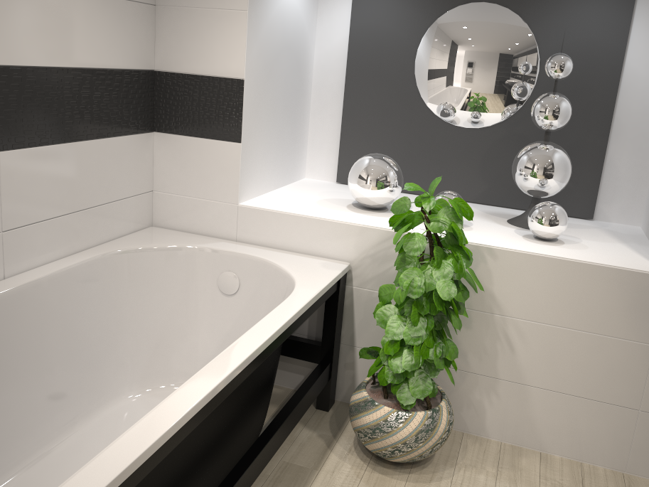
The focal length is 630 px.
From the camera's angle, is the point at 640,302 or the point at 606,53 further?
the point at 606,53

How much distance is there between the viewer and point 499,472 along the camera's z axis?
2.51 m

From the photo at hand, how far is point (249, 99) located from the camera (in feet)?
9.16

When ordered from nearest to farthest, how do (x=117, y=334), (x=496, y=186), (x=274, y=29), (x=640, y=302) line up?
(x=640, y=302), (x=117, y=334), (x=274, y=29), (x=496, y=186)

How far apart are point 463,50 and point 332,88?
0.74m

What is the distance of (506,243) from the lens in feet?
8.47

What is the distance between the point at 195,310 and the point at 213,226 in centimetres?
40

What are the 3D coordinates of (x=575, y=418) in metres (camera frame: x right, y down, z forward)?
(1.02, 0.71, 2.58)

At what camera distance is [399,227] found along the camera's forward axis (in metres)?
2.50

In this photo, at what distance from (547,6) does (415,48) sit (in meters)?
0.66

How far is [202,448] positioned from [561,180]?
6.20 ft

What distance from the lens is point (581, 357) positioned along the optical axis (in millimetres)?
2515

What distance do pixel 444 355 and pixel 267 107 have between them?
1.43 m

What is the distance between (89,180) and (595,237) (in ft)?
7.20

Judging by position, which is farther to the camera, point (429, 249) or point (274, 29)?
point (274, 29)

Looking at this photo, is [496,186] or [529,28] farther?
[496,186]

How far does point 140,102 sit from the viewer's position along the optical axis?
2784mm

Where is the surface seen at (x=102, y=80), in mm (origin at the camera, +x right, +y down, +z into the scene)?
(-895, -655, 2523)

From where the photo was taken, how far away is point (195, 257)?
9.16 ft

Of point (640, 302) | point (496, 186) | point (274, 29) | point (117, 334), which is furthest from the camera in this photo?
point (496, 186)

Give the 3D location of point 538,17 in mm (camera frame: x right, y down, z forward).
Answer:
(1034, -1093, 3008)

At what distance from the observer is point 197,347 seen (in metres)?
2.85

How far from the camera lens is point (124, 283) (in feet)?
8.79
